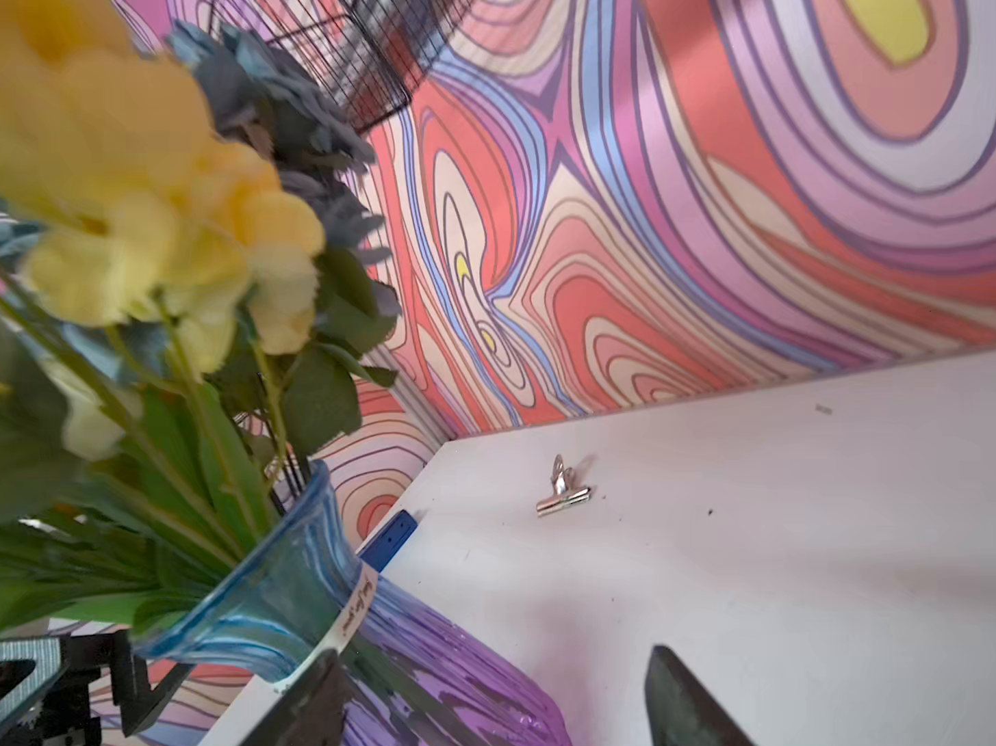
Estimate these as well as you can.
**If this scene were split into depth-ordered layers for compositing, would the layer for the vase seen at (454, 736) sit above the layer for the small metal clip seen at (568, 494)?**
Yes.

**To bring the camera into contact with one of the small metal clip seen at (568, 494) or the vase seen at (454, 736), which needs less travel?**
The vase.

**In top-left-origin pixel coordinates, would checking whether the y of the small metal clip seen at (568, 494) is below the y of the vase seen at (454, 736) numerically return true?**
Yes.

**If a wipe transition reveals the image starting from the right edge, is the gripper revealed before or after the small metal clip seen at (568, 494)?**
After.

